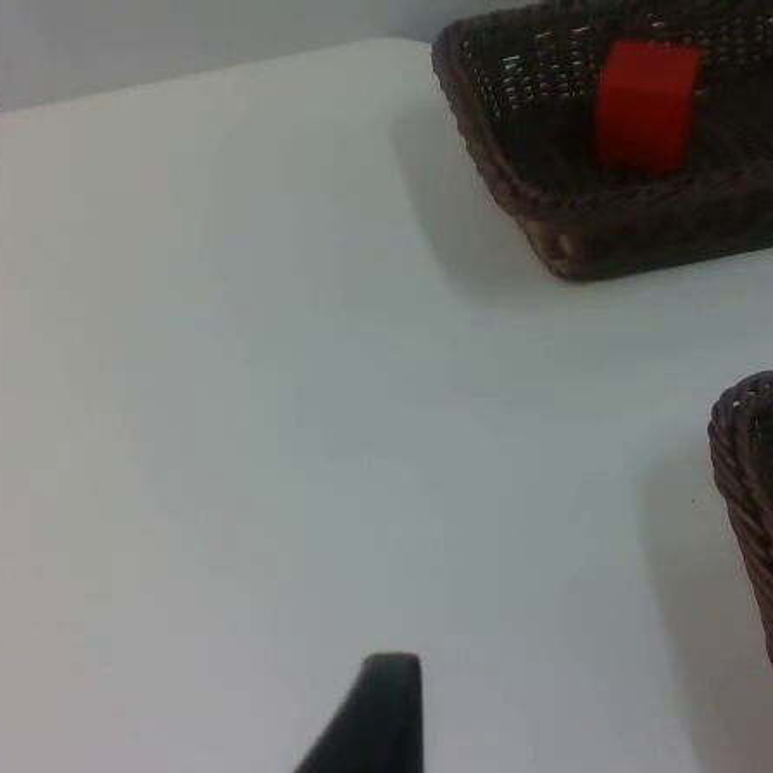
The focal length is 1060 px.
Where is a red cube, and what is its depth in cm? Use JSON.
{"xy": [647, 78], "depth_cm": 57.3}
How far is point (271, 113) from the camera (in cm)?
69.3
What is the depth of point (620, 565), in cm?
46.2
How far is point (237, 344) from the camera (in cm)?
55.8
